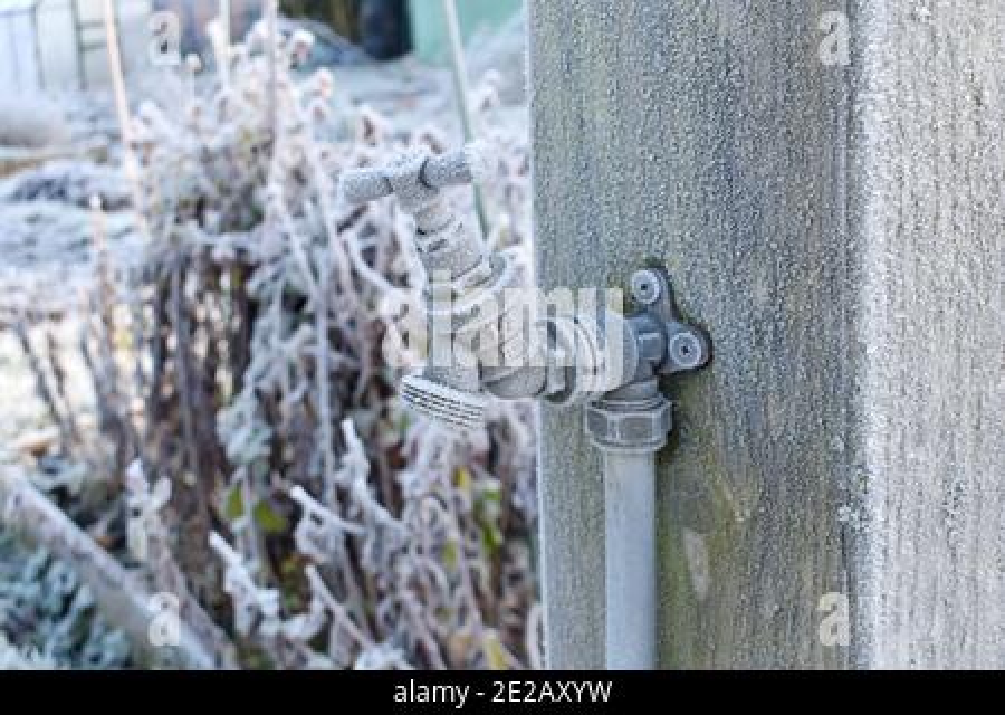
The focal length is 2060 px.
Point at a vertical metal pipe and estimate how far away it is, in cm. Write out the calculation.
Location: (630, 559)
Edge pixels: (630, 454), (633, 669)
Size in pixels = √((633 − 630)² + (669 − 454)²) = 215 px
True size ≈ 6.8 cm
Distance = focal length × true size / size in pixels = 2060 × 6.8 / 215 = 65.2 cm
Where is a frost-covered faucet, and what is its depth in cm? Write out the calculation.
Location: (548, 363)
Edge pixels: (405, 157), (651, 666)
Size in pixels = √((651 − 405)² + (666 − 157)²) = 565 px
True size ≈ 17.0 cm
Distance = focal length × true size / size in pixels = 2060 × 17.0 / 565 = 62.0 cm
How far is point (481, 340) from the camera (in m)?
0.603
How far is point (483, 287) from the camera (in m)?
0.598
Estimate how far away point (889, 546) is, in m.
0.604
